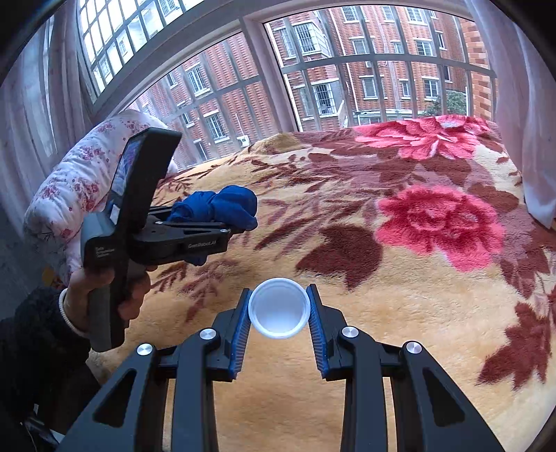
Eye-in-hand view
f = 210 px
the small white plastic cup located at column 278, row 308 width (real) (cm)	2.9
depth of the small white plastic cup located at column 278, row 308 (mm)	97
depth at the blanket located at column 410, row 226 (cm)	24.0
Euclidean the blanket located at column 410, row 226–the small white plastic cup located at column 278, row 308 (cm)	22.8
